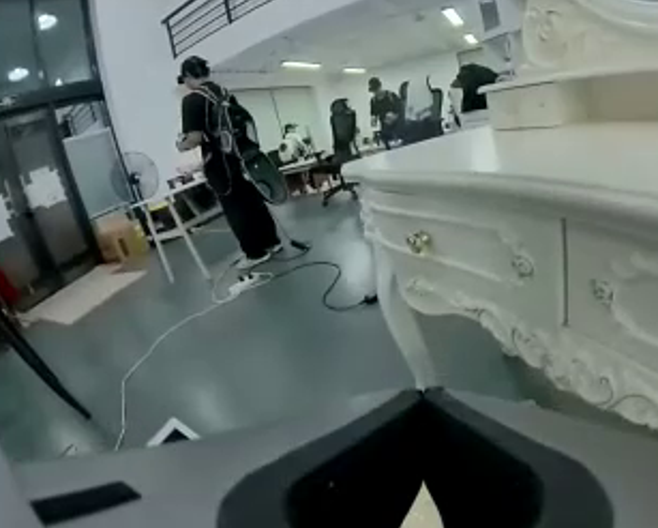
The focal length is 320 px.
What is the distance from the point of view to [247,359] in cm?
153.9

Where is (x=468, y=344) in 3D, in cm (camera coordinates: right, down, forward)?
(50.1, 30.9, 111.3)

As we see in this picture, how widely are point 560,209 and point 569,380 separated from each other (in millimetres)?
185

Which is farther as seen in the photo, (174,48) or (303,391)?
(174,48)

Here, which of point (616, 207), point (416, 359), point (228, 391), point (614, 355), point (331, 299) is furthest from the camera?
point (331, 299)

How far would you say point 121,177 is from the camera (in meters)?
4.59

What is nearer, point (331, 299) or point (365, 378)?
point (365, 378)

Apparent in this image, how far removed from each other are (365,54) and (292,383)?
5.00 metres

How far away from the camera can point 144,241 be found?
4.62 m

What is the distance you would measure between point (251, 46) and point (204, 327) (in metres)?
4.24

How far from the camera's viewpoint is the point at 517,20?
5.063ft

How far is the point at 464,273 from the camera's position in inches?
14.85

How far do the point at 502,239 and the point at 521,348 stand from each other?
0.14 metres

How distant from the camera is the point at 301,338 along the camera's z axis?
5.150 feet

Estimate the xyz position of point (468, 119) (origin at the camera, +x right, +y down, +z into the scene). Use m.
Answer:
(0.936, -1.020, 1.979)

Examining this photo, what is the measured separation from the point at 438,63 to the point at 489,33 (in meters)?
2.78

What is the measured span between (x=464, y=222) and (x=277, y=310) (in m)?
1.64

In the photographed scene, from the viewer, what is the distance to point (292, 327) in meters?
1.68

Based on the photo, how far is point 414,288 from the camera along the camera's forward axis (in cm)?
51.2

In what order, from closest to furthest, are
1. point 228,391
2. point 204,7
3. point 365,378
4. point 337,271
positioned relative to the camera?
point 365,378 < point 228,391 < point 337,271 < point 204,7

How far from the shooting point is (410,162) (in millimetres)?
452

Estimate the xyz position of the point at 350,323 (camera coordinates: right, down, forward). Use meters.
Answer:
(0.096, 0.279, 1.545)

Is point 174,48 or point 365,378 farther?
point 174,48
